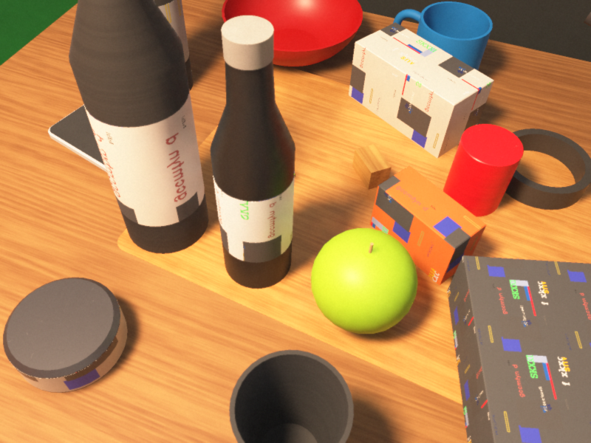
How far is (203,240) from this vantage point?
1.660 feet

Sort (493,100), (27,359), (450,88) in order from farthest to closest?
(493,100), (450,88), (27,359)

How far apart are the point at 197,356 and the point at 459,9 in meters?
0.491

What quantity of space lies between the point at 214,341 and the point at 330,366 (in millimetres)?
142

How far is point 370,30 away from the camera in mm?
735

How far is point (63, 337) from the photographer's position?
0.403 metres

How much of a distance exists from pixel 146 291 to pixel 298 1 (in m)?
0.459

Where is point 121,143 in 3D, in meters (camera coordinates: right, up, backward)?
(-0.124, 0.056, -0.391)

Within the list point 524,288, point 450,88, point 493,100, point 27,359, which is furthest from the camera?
point 493,100

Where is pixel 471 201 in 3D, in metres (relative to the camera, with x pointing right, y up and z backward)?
(0.167, 0.019, -0.517)

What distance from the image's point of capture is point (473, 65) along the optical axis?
2.032 ft

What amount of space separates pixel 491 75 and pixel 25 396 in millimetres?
607

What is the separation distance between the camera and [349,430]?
1.005 ft

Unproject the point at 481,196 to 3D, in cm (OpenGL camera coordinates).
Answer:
(17.3, 2.3, -51.0)

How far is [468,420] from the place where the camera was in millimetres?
397

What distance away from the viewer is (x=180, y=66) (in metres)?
0.376

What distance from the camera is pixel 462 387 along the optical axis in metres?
0.416

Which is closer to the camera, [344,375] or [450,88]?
[344,375]

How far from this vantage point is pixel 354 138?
0.599 m

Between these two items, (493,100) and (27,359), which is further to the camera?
(493,100)

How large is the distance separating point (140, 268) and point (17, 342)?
11.8 cm

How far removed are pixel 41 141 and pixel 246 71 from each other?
358 mm
